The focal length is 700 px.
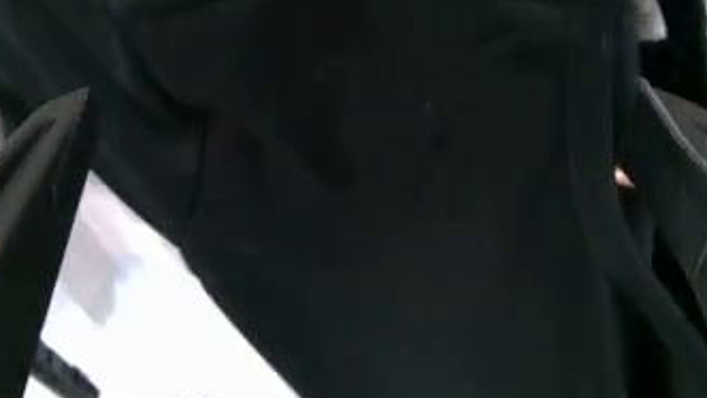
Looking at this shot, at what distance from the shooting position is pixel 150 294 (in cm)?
156.1

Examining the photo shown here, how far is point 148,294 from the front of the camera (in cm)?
156.2

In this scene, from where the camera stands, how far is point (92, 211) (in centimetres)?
136.5

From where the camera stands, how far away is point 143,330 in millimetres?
1515

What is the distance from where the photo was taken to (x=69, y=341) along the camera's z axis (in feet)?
5.017

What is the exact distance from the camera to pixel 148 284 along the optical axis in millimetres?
1564

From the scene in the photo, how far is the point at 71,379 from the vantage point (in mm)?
863
